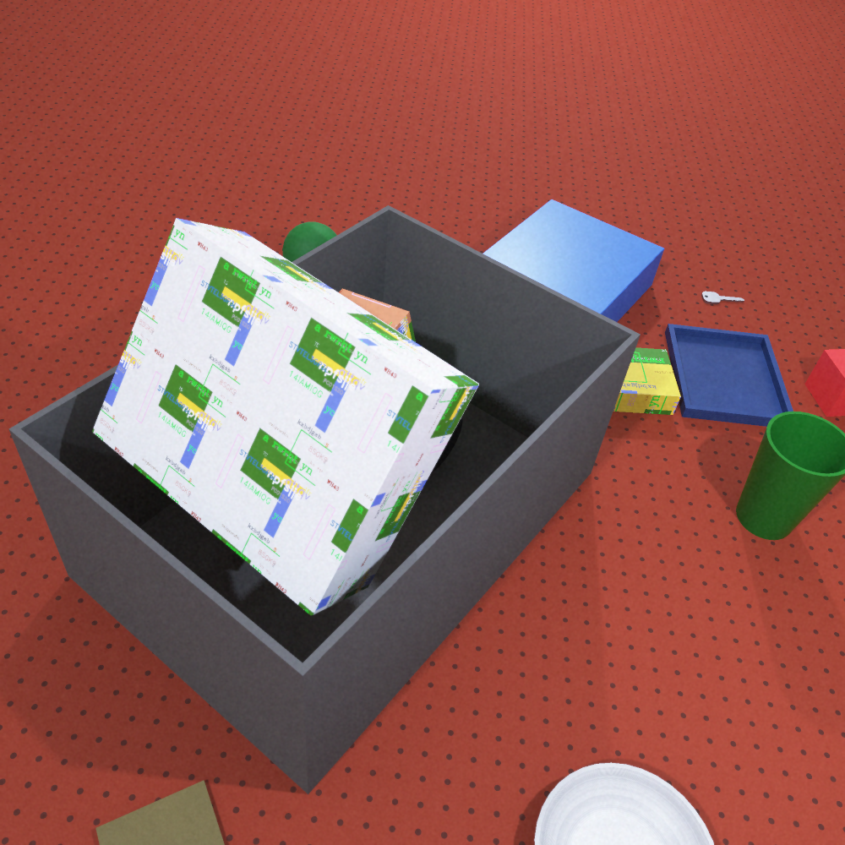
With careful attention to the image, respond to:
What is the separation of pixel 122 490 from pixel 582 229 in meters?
0.598

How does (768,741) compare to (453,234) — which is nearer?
(768,741)

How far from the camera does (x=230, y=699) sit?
1.793 ft

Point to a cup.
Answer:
[785, 482]

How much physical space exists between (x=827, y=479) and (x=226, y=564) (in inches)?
19.19

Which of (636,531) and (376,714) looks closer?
(376,714)

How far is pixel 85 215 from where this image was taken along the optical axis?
0.992m

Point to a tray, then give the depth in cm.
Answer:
(726, 375), 88.2 cm

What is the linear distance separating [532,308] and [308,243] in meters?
0.302

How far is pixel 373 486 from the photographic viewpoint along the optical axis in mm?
451

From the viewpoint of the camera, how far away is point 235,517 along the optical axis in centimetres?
49.6

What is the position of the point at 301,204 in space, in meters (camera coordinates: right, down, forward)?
(-0.154, -0.278, 1.049)

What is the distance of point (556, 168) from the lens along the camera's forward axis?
45.93 inches

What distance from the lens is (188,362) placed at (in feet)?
1.650

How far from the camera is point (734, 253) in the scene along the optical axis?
105.3cm

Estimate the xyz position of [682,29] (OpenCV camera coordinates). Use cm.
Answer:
(49.7, -75.1, 157.7)

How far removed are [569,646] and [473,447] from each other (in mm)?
213

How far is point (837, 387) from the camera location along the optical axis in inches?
32.87

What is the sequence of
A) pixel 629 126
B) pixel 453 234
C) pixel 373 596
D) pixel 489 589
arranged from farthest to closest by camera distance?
pixel 629 126, pixel 453 234, pixel 489 589, pixel 373 596
